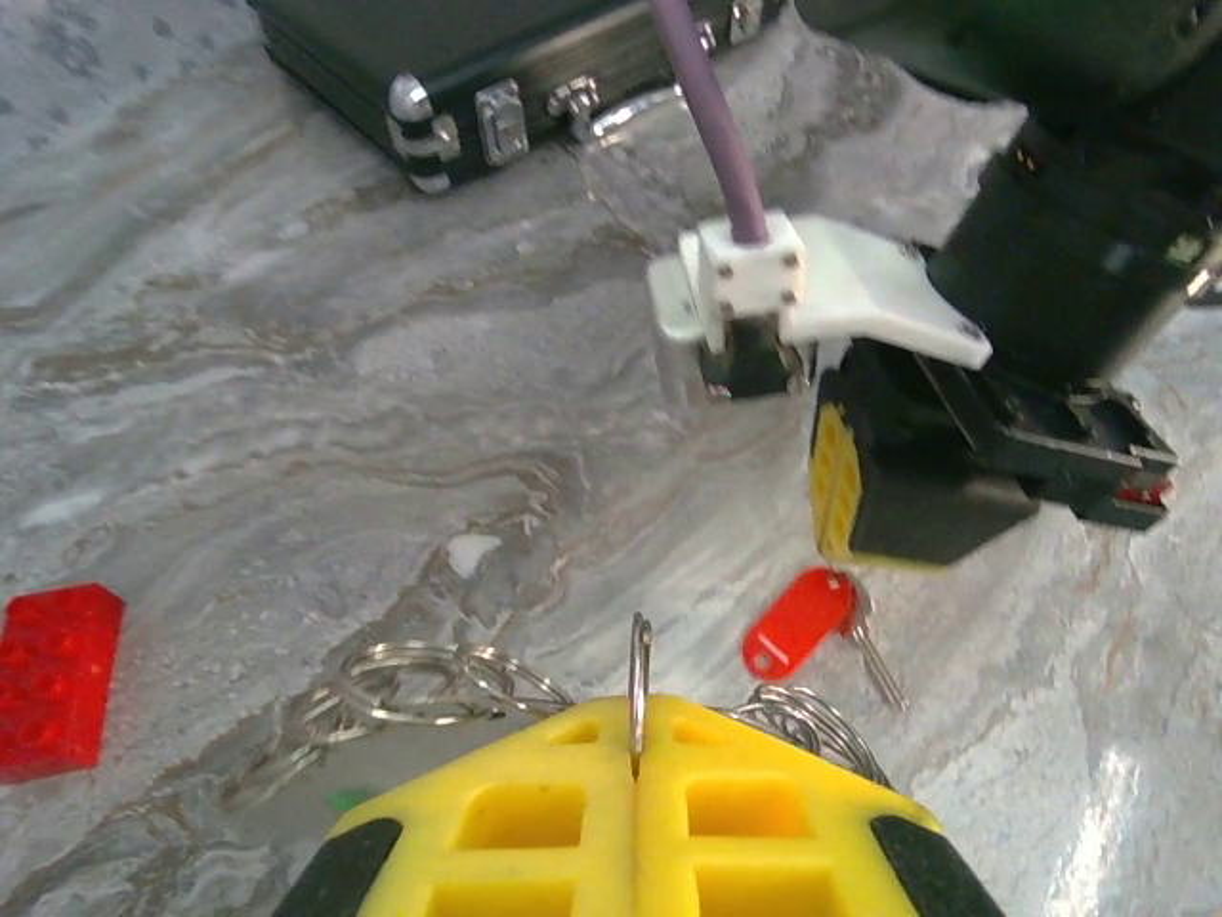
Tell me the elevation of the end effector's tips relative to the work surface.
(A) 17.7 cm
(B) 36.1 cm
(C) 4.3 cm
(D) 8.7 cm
A
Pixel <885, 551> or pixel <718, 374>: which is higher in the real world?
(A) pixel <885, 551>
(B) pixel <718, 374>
B
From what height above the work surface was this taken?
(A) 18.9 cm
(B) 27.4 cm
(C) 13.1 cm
B
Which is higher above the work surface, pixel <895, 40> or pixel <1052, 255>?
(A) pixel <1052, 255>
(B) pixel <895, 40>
B
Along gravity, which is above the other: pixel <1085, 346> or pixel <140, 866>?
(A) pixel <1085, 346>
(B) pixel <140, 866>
A
